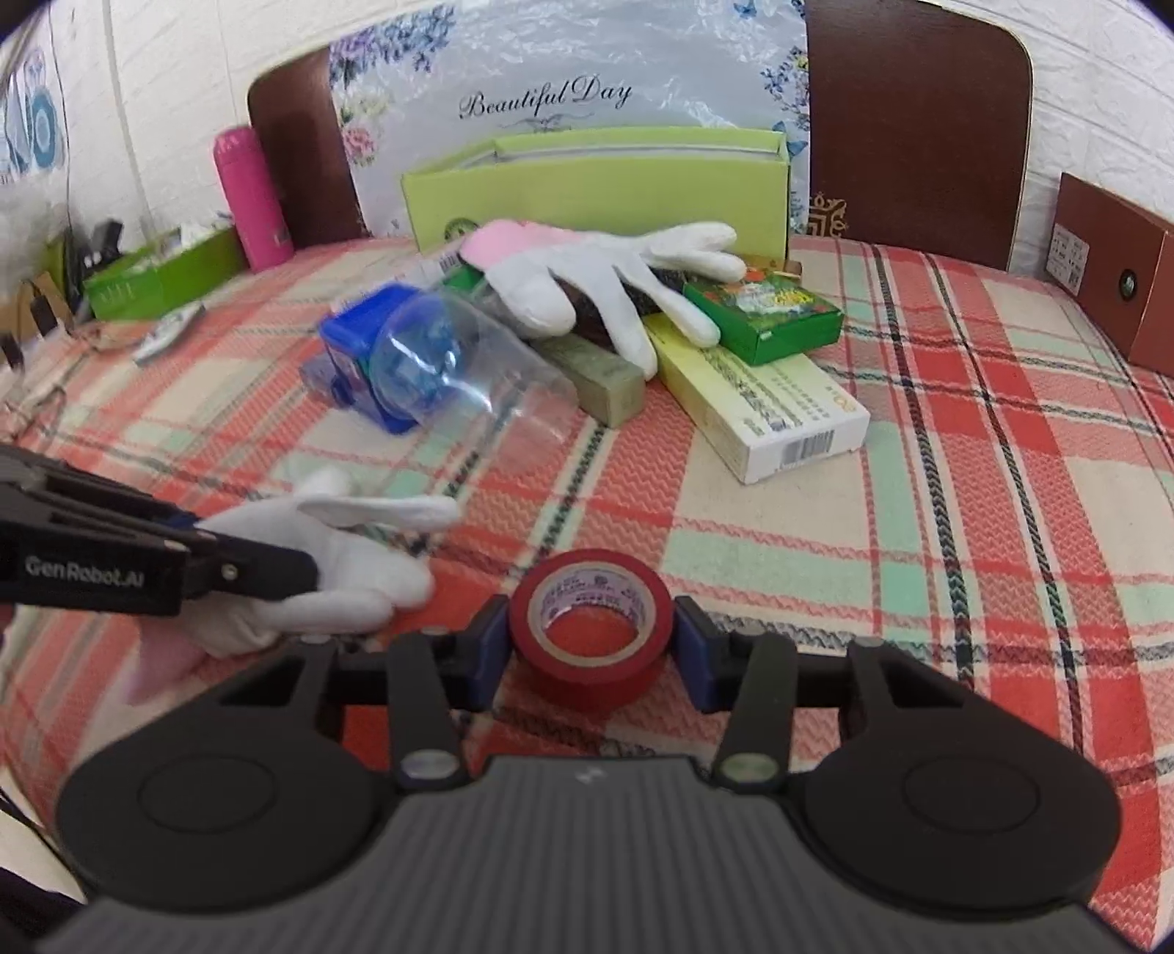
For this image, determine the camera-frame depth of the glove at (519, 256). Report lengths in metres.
I'd estimate 0.284 metres.

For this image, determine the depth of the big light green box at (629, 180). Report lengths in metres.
I'd estimate 0.310 metres.

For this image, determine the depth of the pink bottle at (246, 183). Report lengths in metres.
I'd estimate 0.492 metres.

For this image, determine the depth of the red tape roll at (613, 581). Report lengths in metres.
I'd estimate 0.143 metres.

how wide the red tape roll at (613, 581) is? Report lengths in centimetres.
Best guess: 3.8 centimetres.

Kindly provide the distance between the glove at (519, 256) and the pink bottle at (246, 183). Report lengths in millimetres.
Best guess: 485 millimetres.

